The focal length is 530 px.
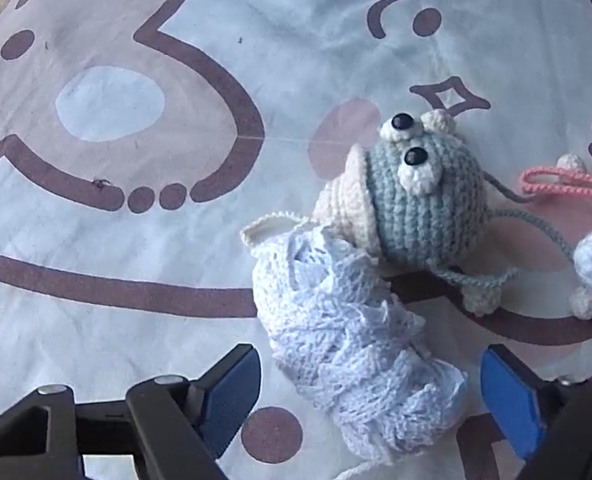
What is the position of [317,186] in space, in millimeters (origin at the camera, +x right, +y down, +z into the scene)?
(8, -22, 216)

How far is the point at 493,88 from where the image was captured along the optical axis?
237 mm

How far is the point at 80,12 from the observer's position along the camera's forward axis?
27.9cm

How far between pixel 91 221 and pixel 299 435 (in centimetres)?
12.3

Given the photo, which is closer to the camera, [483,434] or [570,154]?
[483,434]

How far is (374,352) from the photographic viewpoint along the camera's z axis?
0.478 ft

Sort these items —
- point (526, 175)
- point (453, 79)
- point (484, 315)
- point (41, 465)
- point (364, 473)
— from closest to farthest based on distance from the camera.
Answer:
1. point (41, 465)
2. point (364, 473)
3. point (484, 315)
4. point (526, 175)
5. point (453, 79)

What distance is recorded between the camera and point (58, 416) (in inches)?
3.34

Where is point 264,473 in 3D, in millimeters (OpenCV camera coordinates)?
(-13, 80, 171)

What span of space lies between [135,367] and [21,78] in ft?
0.59

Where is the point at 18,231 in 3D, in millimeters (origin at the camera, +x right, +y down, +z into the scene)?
(-127, -4, 218)

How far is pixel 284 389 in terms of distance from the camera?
183mm

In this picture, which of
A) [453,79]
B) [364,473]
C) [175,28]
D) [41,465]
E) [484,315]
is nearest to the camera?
[41,465]

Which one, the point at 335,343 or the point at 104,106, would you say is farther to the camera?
the point at 104,106

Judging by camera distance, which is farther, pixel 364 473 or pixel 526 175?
pixel 526 175

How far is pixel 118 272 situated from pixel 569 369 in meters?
0.18

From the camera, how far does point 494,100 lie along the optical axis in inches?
9.20

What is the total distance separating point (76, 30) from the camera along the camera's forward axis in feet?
0.89

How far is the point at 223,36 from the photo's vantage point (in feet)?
0.85

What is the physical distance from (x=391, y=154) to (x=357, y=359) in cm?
6.7

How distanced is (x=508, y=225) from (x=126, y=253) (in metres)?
0.16

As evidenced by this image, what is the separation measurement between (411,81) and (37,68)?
0.667 ft

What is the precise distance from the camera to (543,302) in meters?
0.19
